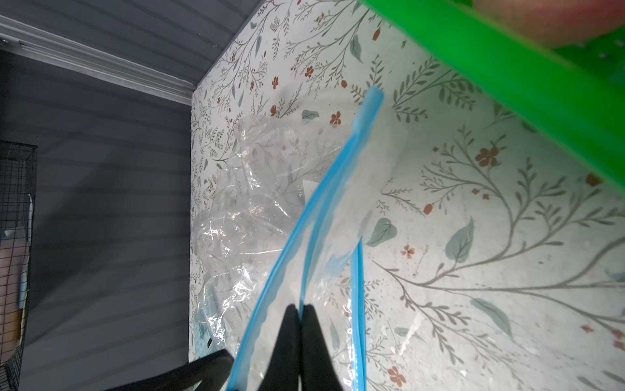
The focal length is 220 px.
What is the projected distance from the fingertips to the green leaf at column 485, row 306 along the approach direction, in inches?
The green leaf at column 485, row 306 is 1.5 inches ahead.
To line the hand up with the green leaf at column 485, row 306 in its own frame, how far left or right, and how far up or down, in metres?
Shift 0.123 metres to the right and 0.043 metres down.
